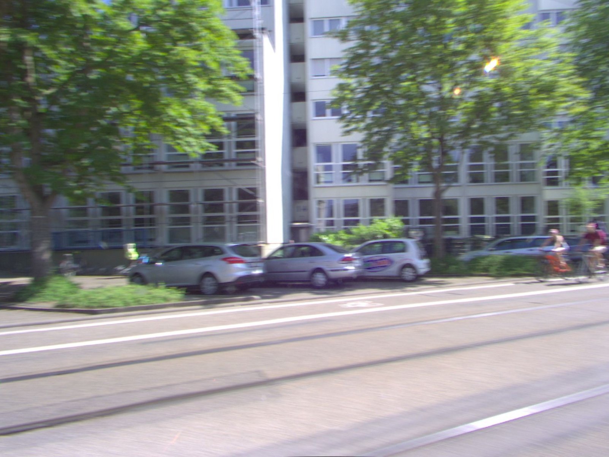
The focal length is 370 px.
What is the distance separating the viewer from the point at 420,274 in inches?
484

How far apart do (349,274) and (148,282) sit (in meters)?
5.95

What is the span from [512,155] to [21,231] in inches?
1217

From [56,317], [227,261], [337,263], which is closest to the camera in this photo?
[56,317]

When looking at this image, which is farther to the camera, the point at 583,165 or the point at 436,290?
the point at 583,165

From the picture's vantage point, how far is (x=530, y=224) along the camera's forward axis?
25.9 m

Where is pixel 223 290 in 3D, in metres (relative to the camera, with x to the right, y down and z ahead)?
(-2.37, 1.74, 11.17)

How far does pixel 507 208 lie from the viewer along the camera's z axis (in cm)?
3031

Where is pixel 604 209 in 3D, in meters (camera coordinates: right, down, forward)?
(24.74, -1.49, 29.28)

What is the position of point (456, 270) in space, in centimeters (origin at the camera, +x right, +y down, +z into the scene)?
(599, 158, 1435)

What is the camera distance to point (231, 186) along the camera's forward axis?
19664 mm

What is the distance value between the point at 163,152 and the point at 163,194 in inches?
82.2

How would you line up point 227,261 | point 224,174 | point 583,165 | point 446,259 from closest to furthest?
point 227,261 → point 446,259 → point 224,174 → point 583,165

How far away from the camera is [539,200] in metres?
25.9

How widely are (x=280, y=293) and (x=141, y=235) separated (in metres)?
12.4

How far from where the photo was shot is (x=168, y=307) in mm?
8746

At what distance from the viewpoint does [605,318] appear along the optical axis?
6.16 meters

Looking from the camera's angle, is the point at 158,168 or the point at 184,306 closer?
the point at 184,306

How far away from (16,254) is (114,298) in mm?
14210

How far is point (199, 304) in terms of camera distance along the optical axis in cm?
895

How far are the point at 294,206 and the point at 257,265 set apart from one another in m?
16.4

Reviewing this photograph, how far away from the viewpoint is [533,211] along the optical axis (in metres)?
26.9

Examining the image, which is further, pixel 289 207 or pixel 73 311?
pixel 289 207
